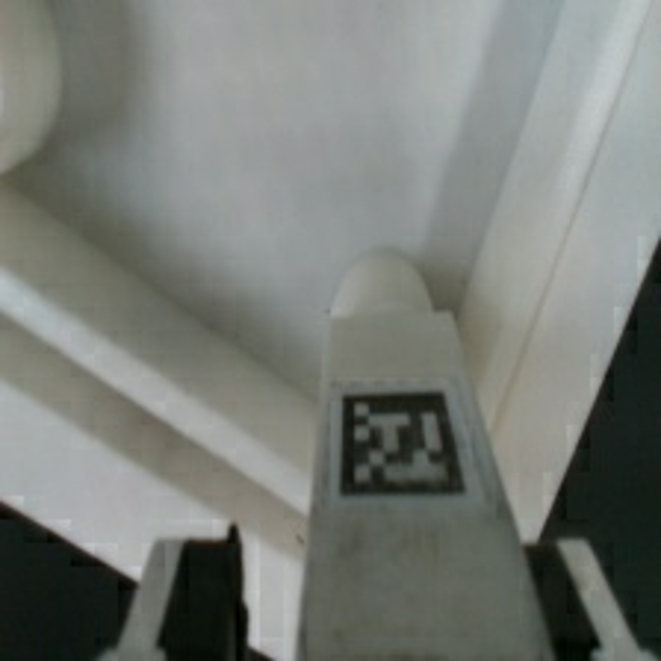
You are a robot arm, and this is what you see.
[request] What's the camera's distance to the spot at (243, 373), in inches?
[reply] 5.3
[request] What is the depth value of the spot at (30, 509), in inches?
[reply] 4.7
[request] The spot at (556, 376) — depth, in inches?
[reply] 4.6
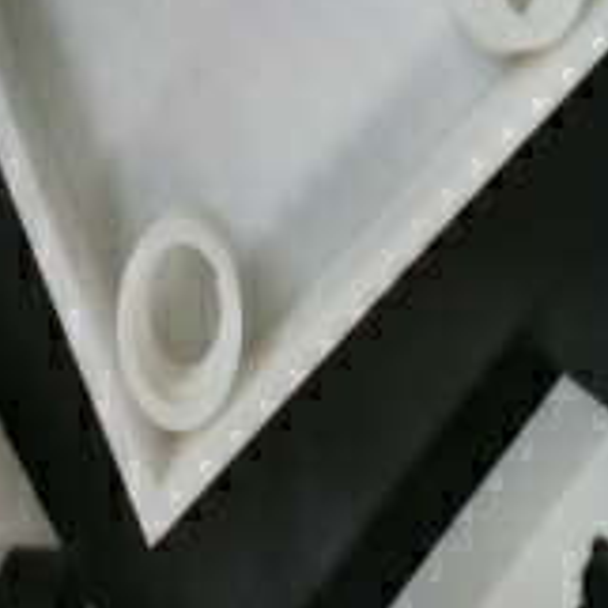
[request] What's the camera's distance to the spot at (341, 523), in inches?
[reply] 7.8
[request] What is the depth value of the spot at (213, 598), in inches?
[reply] 7.7
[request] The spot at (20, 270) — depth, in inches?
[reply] 6.9
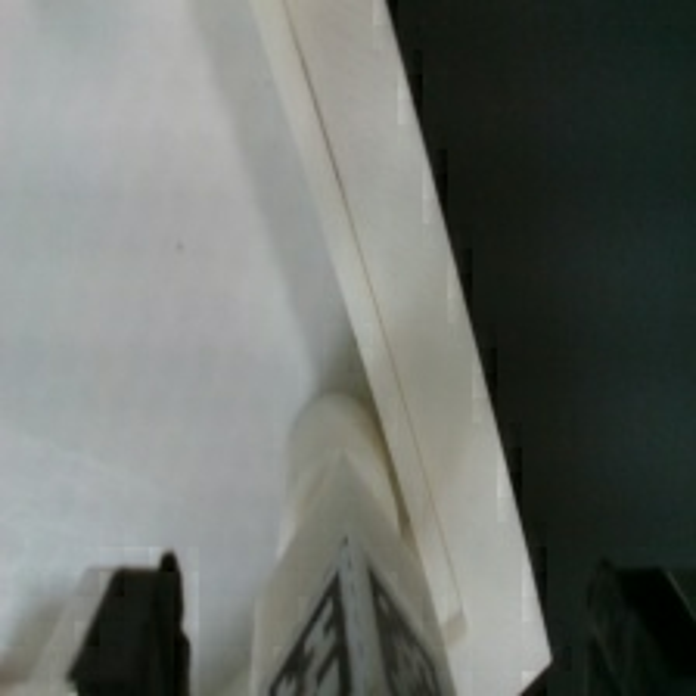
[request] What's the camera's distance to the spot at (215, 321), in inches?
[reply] 5.6
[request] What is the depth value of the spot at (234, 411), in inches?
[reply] 5.8
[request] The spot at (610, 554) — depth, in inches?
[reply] 6.8
